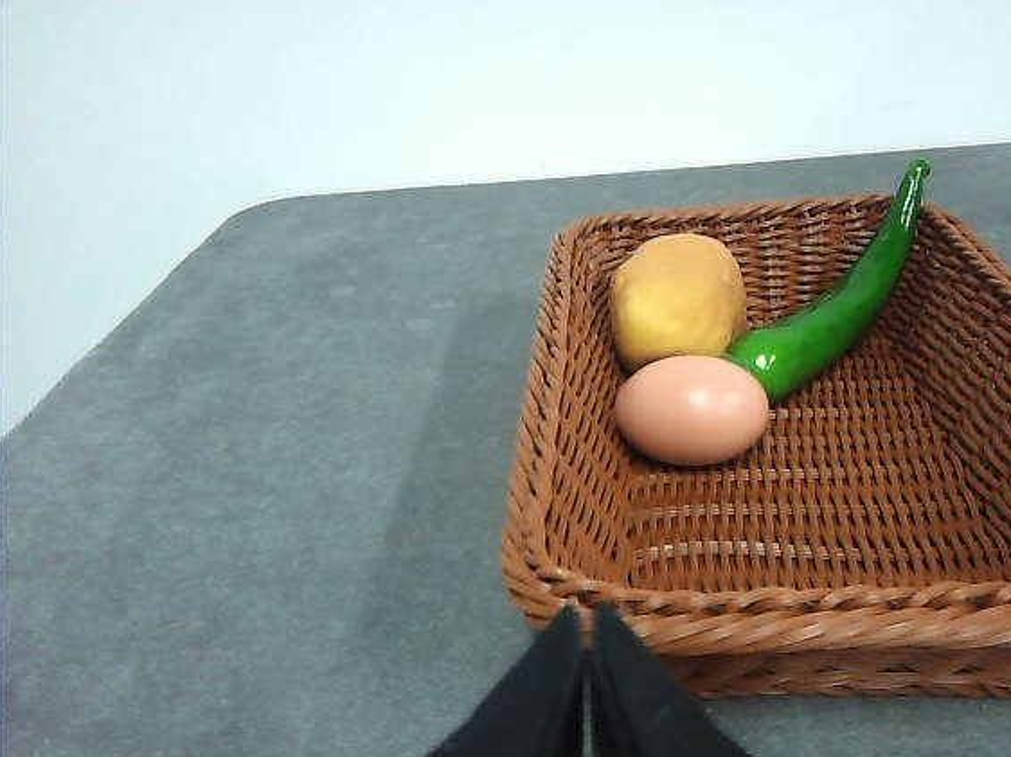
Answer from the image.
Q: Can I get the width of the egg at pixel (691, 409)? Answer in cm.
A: Close to 4.2 centimeters.
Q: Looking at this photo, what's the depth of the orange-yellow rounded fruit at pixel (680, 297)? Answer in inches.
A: The depth is 13.6 inches.
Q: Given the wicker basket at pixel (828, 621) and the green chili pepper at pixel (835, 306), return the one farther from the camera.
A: The green chili pepper, by depth.
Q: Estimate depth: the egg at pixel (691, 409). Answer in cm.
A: I'd say 30.5 centimeters.
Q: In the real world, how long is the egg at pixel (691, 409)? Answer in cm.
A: Maybe 5.9 centimeters.
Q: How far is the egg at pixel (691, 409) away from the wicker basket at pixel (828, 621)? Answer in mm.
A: Roughly 125 millimeters.
